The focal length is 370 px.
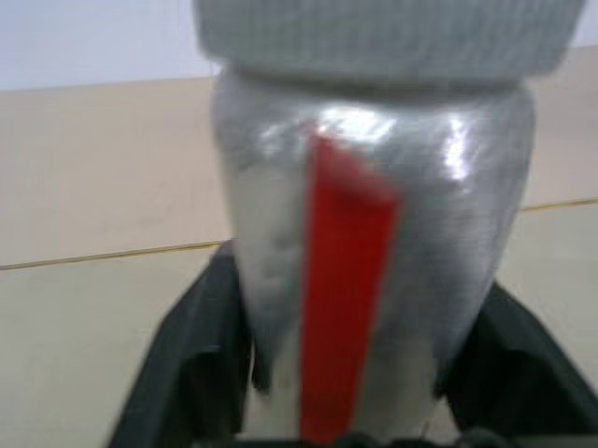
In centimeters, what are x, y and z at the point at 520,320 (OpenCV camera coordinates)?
(3.9, 1.7, 6.5)

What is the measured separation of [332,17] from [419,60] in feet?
0.040

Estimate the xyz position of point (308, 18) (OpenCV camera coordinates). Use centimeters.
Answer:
(0.1, -2.6, 4.6)

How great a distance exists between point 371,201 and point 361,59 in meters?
0.019

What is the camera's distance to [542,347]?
61 millimetres

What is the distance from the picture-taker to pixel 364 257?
59mm

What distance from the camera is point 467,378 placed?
66 mm

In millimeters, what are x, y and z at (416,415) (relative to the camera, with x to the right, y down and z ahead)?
(22, 36, 68)

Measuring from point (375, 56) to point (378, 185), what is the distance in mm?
17

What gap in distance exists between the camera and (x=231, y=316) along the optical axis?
6.3 cm

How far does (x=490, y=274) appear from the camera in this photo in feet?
0.193

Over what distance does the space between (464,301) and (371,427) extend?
30 mm

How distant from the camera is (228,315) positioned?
6.3cm

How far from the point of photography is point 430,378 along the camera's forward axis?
64 millimetres

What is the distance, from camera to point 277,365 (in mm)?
65

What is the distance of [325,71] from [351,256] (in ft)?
0.091

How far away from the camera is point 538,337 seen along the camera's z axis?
0.206 ft
